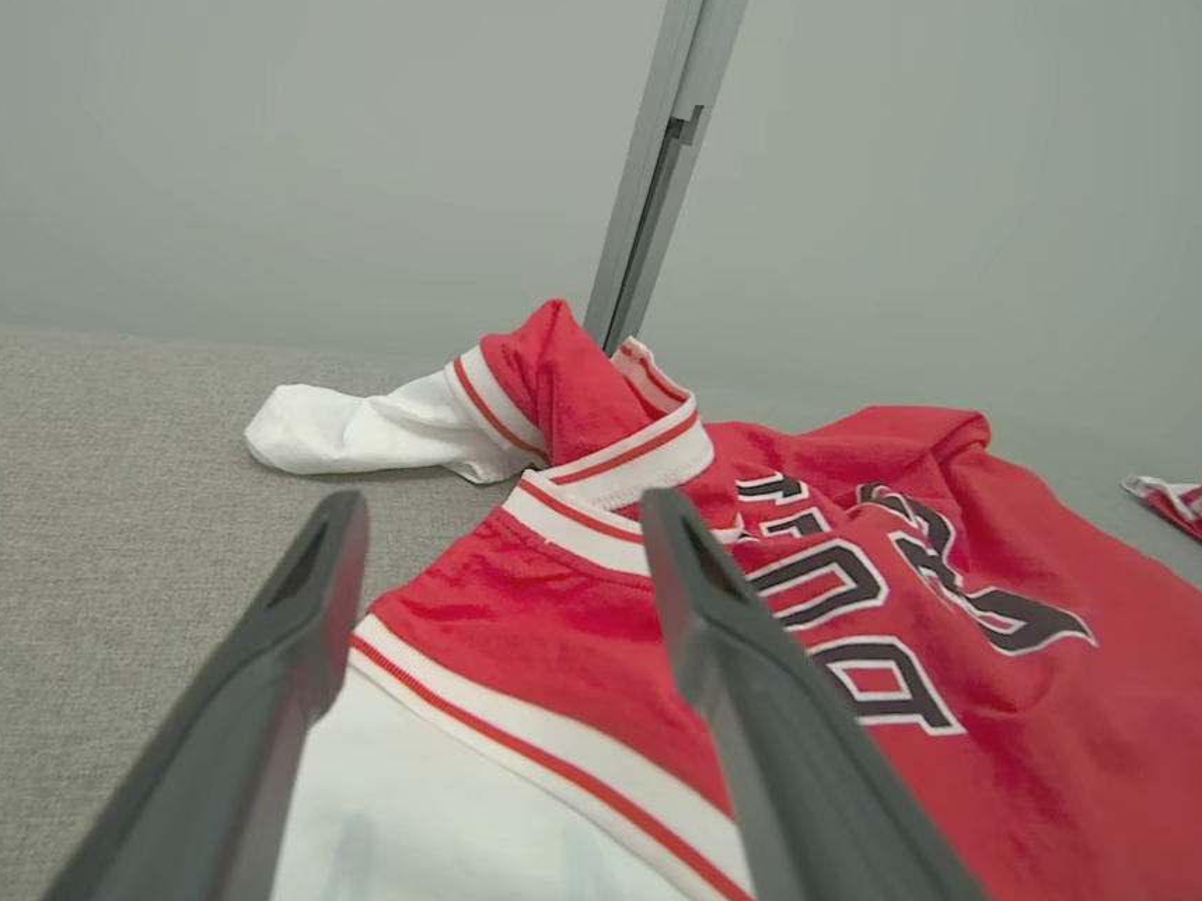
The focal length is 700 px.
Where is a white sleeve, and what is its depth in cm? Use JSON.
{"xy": [318, 432], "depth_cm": 26.1}
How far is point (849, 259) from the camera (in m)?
0.73
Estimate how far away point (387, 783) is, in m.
0.16
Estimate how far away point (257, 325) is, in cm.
64.8
